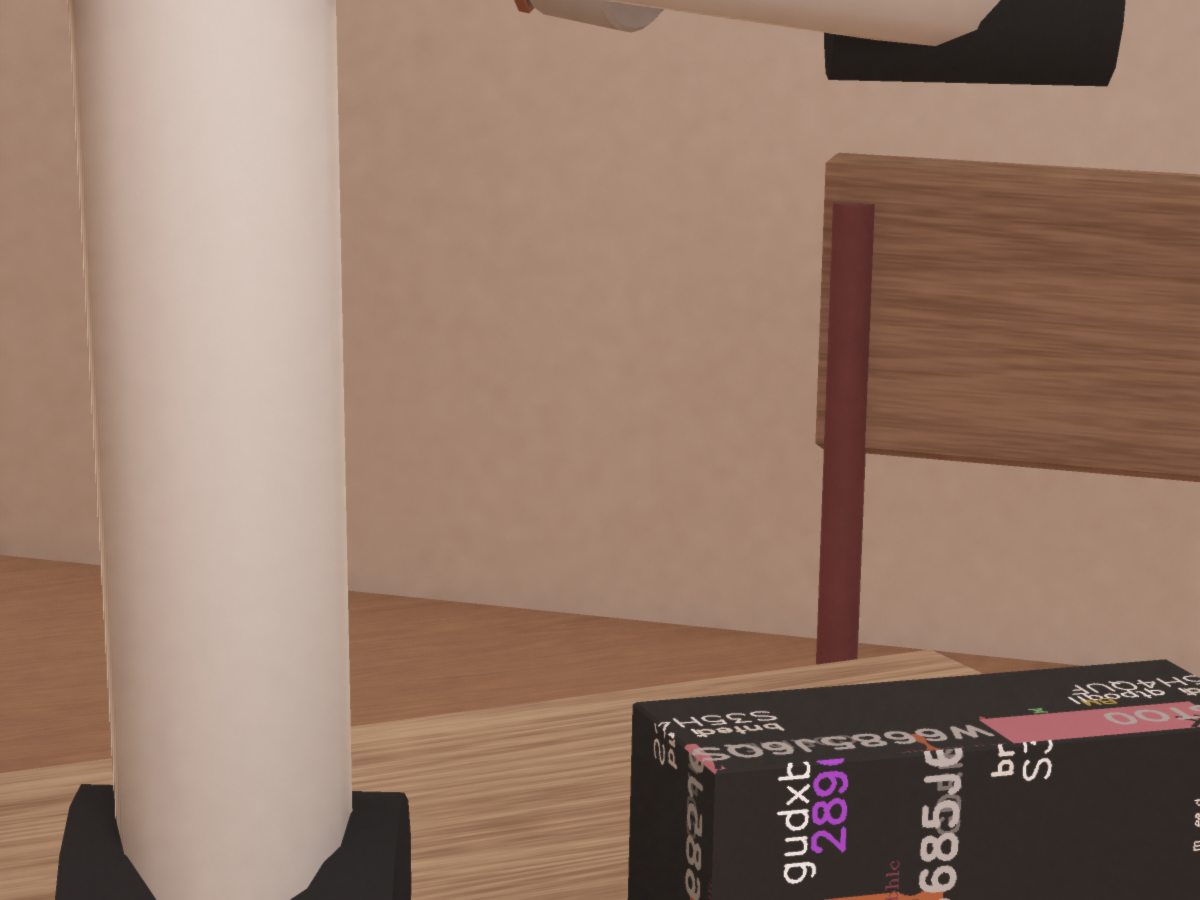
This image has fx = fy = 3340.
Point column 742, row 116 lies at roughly 4064 mm from the camera.
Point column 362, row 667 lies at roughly 4006 mm from the camera.
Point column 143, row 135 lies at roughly 781 mm from the camera.
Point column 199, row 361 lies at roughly 805 mm from the camera.
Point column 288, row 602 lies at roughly 842 mm from the camera.
